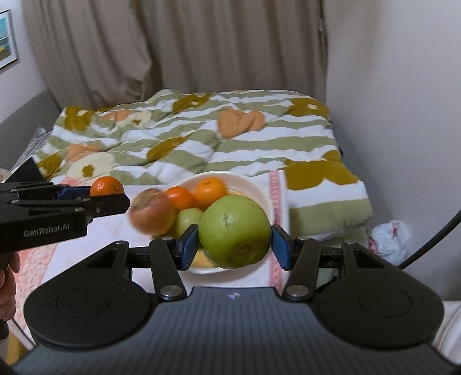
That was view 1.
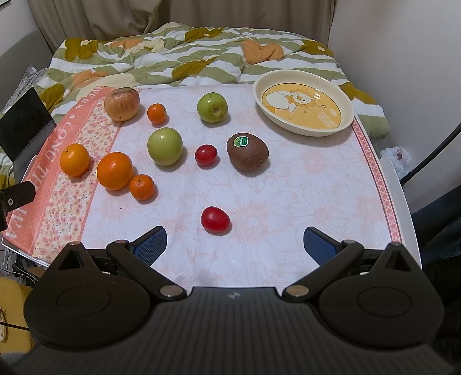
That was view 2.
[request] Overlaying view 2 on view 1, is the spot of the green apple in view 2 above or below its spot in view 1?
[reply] Above
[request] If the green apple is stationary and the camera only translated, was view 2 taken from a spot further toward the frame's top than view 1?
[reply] No
